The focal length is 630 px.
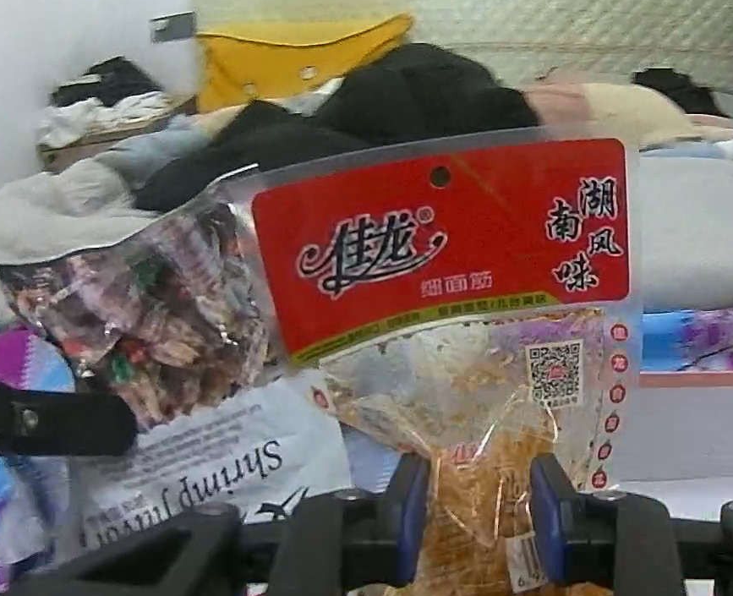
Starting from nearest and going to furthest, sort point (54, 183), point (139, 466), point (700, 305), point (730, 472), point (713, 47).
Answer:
point (139, 466) → point (730, 472) → point (700, 305) → point (54, 183) → point (713, 47)

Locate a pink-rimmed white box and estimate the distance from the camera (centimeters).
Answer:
(719, 429), 45.4 centimeters

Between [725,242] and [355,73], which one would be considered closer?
[725,242]

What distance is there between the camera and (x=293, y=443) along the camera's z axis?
179mm

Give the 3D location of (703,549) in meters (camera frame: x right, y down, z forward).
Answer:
(0.049, 0.037, 0.077)

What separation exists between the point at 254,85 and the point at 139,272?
1.76 meters

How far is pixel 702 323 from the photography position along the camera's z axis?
0.61m

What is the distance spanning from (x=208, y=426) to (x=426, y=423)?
0.07m

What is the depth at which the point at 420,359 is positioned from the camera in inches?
5.94

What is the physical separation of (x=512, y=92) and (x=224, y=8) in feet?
4.44

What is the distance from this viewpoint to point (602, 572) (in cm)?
8.5

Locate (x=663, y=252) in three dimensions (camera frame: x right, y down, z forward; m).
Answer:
(0.367, -0.060, 0.719)

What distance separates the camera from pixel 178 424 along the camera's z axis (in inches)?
7.24

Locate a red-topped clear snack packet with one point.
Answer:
(456, 303)

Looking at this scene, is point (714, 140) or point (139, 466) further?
point (714, 140)

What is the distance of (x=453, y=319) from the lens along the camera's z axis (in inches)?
5.91

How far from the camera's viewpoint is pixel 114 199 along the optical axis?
109.5cm

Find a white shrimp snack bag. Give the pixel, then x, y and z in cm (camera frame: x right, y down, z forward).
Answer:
[228, 463], at (-4.2, 4.9, 18.1)

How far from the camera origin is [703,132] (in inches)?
44.54

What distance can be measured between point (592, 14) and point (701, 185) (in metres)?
1.12
